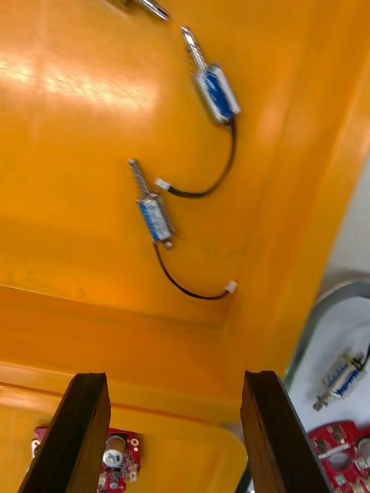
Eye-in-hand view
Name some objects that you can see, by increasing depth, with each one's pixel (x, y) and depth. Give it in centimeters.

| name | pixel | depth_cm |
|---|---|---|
| blue silver solenoid | [212, 82] | 16.8 |
| yellow plastic bin | [88, 87] | 18.2 |
| blue silver solenoid | [151, 206] | 18.7 |
| blue silver solenoid | [346, 372] | 22.8 |
| red circuit board | [335, 444] | 25.8 |
| red circuit board | [112, 480] | 25.8 |
| yellow plastic bin | [179, 455] | 26.9 |

